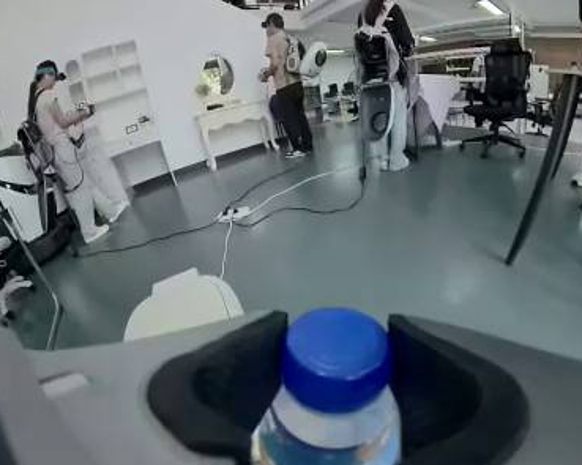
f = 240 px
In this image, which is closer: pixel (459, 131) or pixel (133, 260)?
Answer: Pixel (133, 260)
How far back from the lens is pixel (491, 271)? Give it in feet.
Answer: 2.5 ft
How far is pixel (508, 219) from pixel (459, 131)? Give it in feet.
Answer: 7.9 ft
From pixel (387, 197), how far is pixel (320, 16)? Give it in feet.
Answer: 17.3 ft
